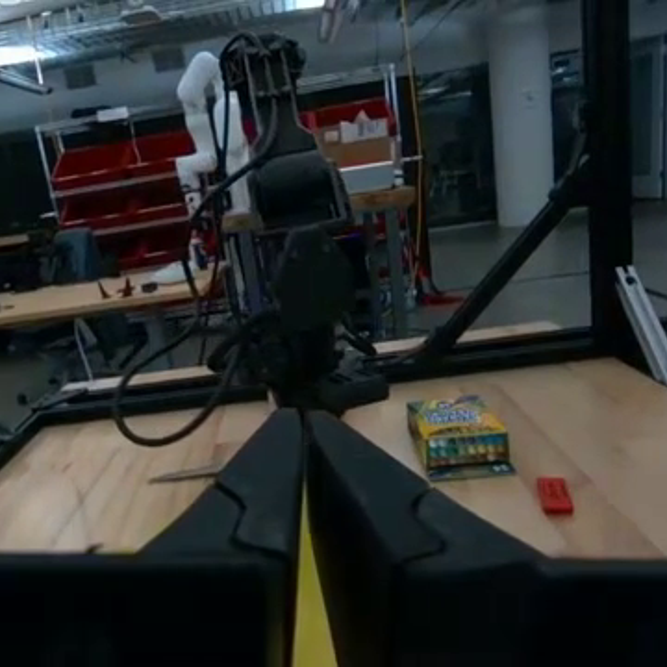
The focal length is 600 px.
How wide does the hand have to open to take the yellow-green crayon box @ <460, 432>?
0.077 meters
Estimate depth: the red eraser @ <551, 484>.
0.471 meters
